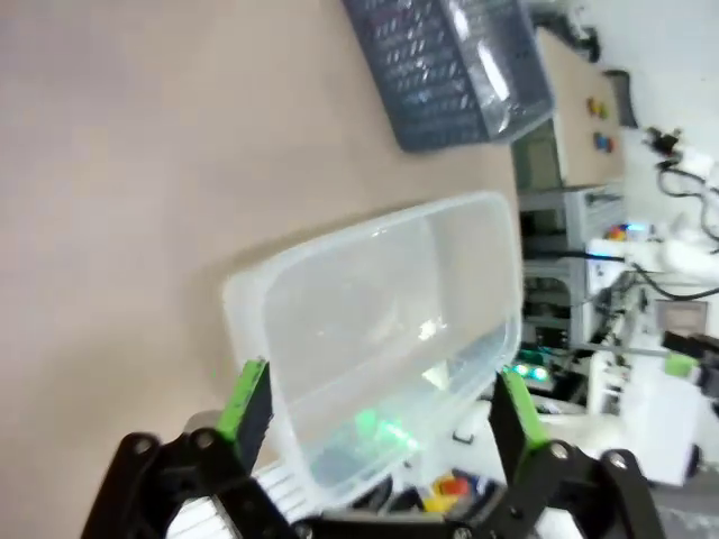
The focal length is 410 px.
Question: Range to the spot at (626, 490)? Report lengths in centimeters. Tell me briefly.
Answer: From the lens, the spot at (626, 490) is about 7.2 cm away.

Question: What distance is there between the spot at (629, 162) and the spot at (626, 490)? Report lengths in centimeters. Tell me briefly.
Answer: Measured in 3D, the distance from the spot at (629, 162) to the spot at (626, 490) is 308.7 cm.

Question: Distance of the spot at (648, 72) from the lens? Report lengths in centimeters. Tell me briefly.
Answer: The camera sees the spot at (648, 72) at a depth of 222.5 cm.

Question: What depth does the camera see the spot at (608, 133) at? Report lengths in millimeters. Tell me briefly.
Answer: Seen from the camera, the spot at (608, 133) lies at a depth of 1777 mm.

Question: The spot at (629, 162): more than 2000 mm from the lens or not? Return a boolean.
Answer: true

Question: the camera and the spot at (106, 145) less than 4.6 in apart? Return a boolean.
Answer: false

